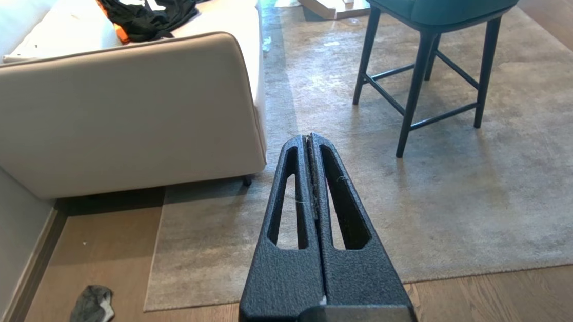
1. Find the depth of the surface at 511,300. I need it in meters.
Somewhere near 0.977m.
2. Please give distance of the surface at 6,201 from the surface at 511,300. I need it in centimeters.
Around 160.7cm.
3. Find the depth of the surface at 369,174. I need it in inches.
It's 51.3in away.
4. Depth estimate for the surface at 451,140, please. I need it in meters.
Approximately 1.368m.
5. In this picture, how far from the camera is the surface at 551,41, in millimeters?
1737mm, roughly.
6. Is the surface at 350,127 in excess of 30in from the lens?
Yes.
